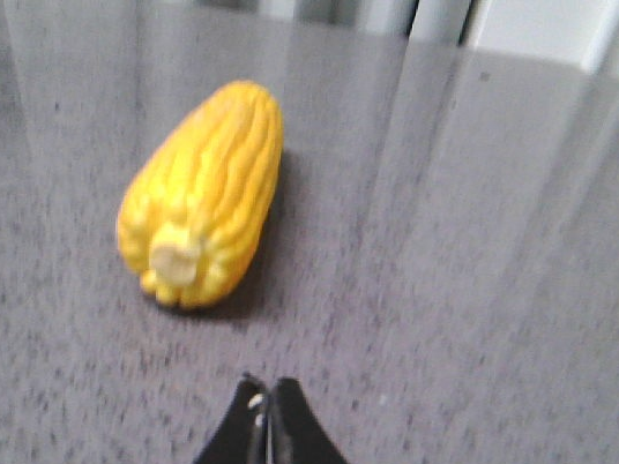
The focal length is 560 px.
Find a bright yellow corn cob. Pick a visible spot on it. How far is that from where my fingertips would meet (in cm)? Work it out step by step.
Where the fingertips would meet: pixel (273, 418), depth ~ 11.7 cm
Bright yellow corn cob: pixel (194, 207), depth ~ 18.6 cm
Forward = object depth - fingertip depth = 18.6 - 11.7 = 6.9 cm
Right of the fingertips ~ -2.6 cm
Down from the fingertips ~ -5.1 cm
Straight-line distance = sqrt(forward**2 + right**2 + down**2) = sqrt(6.9**2 + (-2.6)**2 + (-5.1)**2) = 9.0 cm
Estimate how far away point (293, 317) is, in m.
0.215
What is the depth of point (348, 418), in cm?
17.9
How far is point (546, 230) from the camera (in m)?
0.300
